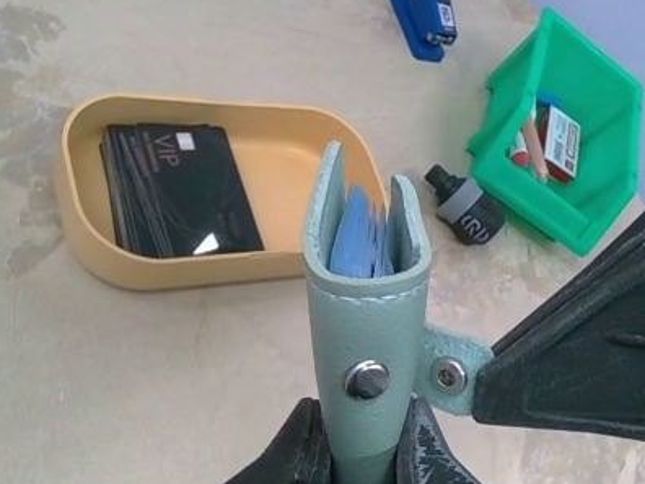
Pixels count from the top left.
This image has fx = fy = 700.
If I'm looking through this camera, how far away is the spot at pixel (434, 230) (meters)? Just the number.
0.523
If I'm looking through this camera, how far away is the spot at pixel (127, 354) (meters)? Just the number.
0.375
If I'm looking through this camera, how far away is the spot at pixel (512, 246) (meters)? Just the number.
0.557
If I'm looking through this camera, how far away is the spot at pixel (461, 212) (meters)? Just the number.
0.508
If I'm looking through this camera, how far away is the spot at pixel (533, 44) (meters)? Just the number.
0.576
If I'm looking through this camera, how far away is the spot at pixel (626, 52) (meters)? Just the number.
0.701
